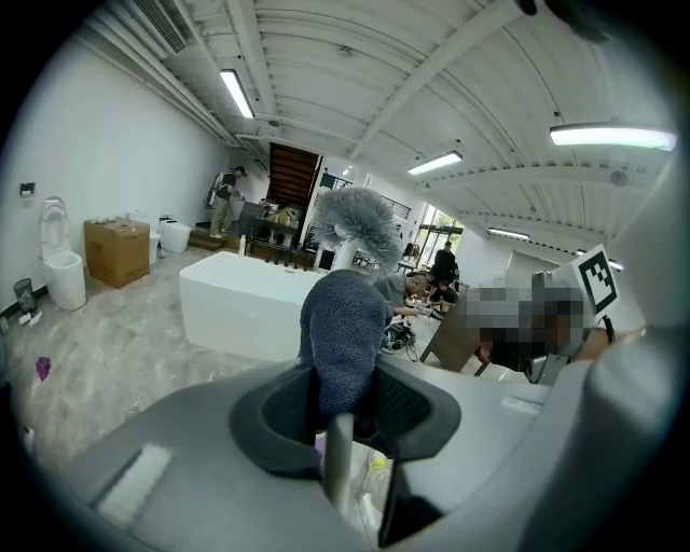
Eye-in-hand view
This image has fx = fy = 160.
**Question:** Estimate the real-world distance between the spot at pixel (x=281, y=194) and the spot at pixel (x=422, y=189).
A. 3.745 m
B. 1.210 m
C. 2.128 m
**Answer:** A. 3.745 m

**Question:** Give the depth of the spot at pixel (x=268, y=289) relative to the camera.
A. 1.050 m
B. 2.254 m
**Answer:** A. 1.050 m

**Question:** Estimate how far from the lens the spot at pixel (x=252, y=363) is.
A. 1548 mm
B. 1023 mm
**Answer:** B. 1023 mm

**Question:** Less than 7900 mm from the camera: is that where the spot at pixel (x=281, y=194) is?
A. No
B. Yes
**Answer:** B. Yes

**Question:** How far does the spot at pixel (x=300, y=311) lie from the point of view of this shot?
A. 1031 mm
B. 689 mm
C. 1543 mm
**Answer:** A. 1031 mm

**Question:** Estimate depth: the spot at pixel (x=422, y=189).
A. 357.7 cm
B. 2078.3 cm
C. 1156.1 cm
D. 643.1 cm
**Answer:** A. 357.7 cm

